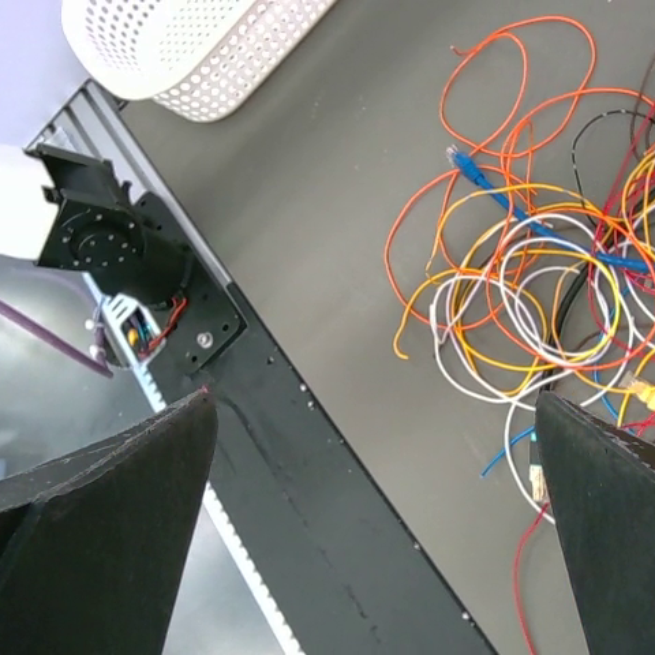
> Should the TCP slide left or right to align with the white basket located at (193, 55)?
left
> Robot self-check: advance 0.5 m in gripper direction; still short of the white basket? True or false?
false
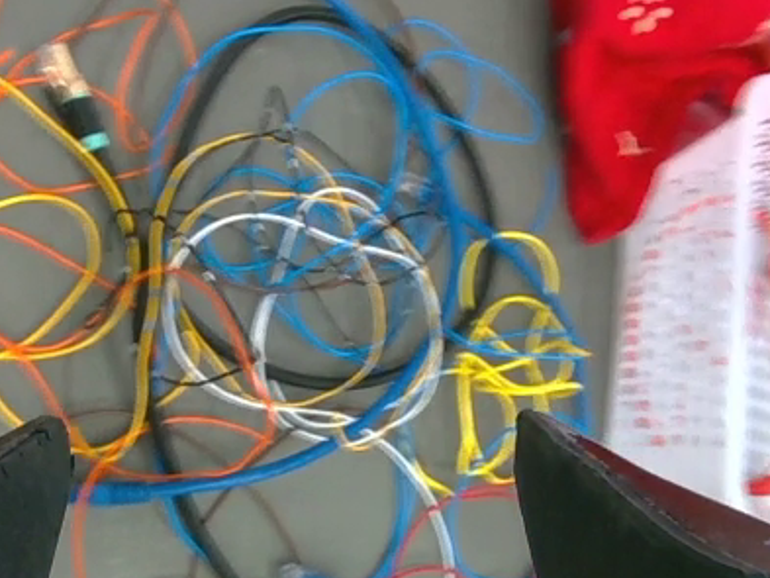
> Should the TCP slide left or right to align with the white basket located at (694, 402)?
right
> Robot self-check: advance 0.32 m in gripper direction; still short of the white basket? True or false?
false
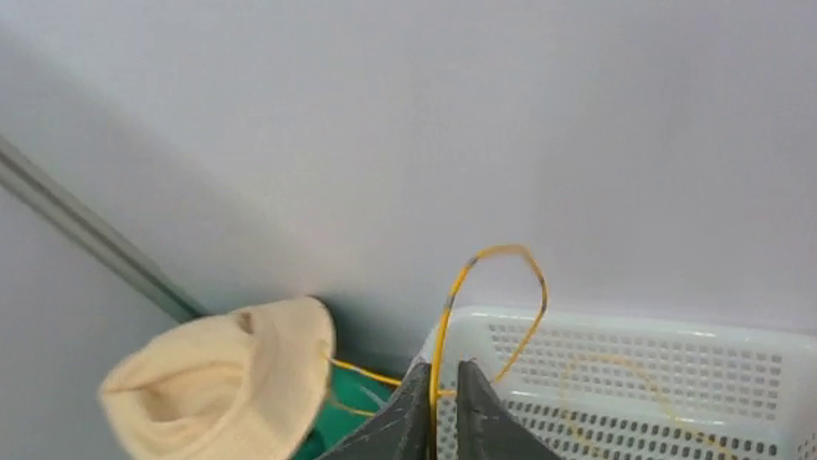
> Should the TCP slide left or right to align with the white basket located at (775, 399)?
right
> Robot self-check: advance 0.3 m in gripper direction; still short of the white basket? True or false?
false
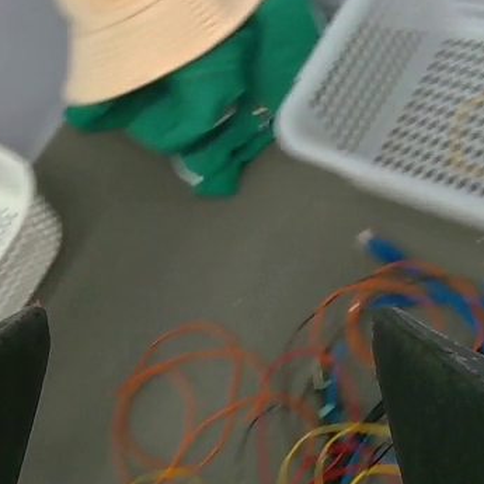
> Should the TCP slide left or right to align with the white basket located at (422, 98)?
right
> Robot self-check: advance 0.78 m in gripper direction; still short of the white basket located at (422, 98)? True or false?
false
